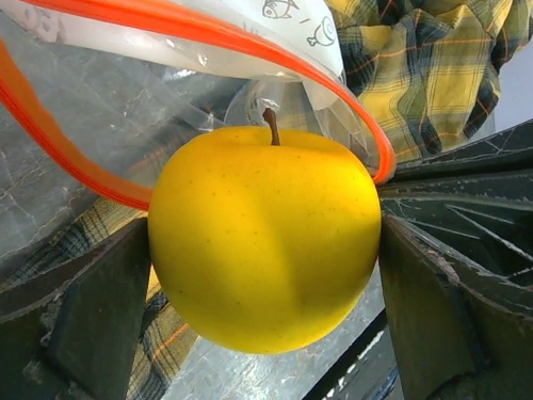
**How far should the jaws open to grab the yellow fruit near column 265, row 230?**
0.069 m.

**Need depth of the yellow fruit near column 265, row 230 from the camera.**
0.111 m.

